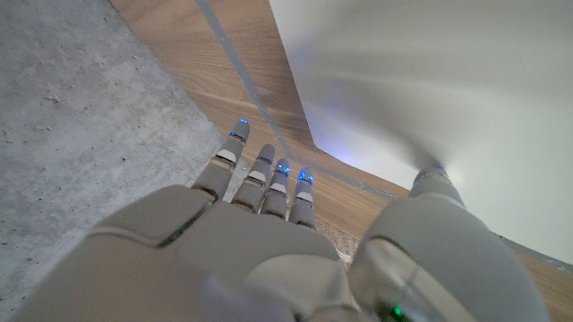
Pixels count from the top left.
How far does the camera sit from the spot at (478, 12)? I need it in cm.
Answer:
7.4
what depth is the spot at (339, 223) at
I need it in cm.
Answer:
42.5
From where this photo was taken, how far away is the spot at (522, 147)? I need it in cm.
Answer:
9.7
